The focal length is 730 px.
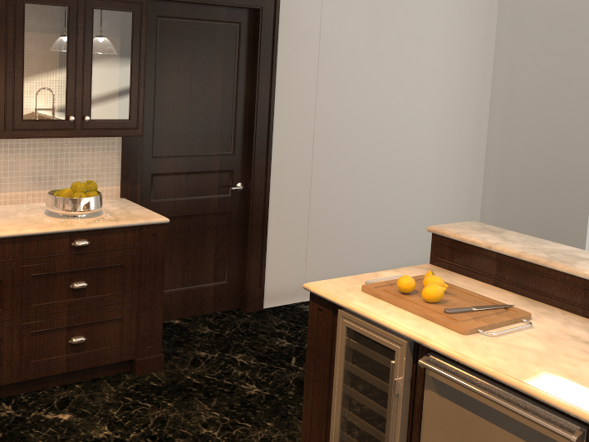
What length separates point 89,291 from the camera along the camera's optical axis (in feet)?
13.1

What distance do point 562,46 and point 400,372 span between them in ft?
13.7

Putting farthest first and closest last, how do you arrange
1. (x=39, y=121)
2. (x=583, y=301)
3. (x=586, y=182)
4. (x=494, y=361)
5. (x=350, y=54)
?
1. (x=586, y=182)
2. (x=350, y=54)
3. (x=39, y=121)
4. (x=583, y=301)
5. (x=494, y=361)

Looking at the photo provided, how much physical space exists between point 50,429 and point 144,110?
2038 millimetres

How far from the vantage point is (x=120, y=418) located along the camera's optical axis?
379 cm

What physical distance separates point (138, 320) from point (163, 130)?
1.31 meters

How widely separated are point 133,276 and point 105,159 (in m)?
0.83

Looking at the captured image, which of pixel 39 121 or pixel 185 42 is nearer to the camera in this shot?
pixel 39 121

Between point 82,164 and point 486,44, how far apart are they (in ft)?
12.4

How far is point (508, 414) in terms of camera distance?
7.93 feet

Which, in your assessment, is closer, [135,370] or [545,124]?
[135,370]

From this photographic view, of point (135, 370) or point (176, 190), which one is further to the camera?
point (176, 190)

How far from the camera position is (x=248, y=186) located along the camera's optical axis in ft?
17.2

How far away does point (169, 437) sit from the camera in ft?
12.0

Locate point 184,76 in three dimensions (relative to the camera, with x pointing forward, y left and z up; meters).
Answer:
(4.82, 0.74, 0.97)

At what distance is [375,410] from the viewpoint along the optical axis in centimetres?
288

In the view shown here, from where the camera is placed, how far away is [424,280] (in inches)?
120

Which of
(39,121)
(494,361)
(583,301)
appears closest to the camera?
(494,361)

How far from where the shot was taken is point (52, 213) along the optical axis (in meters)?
4.08

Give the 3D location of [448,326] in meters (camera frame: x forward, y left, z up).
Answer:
(2.73, -0.55, -0.37)

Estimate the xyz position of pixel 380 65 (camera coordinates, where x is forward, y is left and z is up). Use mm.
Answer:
(5733, -681, 1225)

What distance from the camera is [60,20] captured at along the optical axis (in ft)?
12.7

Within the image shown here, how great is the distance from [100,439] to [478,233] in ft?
6.65
